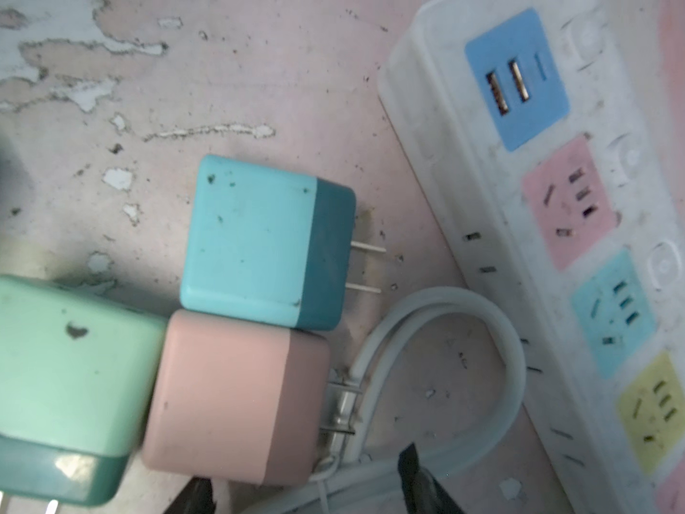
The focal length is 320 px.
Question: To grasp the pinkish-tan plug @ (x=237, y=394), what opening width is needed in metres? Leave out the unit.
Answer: 0.046

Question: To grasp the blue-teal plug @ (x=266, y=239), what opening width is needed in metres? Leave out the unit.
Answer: 0.045

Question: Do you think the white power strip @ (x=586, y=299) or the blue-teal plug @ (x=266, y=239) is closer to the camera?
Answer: blue-teal plug

